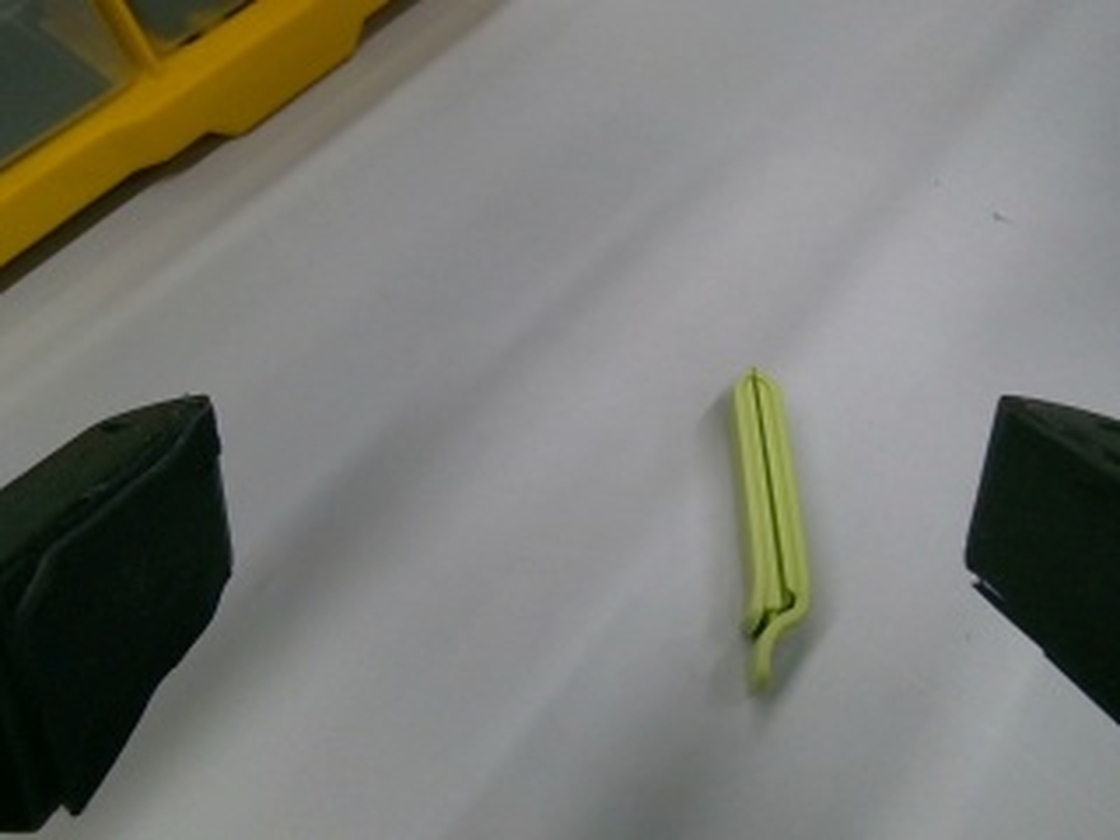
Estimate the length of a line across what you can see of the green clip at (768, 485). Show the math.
Physical span ≈ 5.9 cm
Opposite edges: (761, 372), (779, 640)
Apparent span = √((779 - 761)² + (640 - 372)²) = 269 px
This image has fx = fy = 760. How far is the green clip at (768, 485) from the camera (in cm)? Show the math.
Depth = focal length · physical span / apparent span = 760 · 5.9 / 269 = 16.7 cm
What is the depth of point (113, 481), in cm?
7.1
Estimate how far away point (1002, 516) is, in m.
0.08
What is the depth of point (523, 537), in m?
0.17
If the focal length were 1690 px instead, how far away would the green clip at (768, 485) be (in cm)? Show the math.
Depth = focal length · physical span / apparent span = 1690 · 5.9 / 269 = 37.1 cm
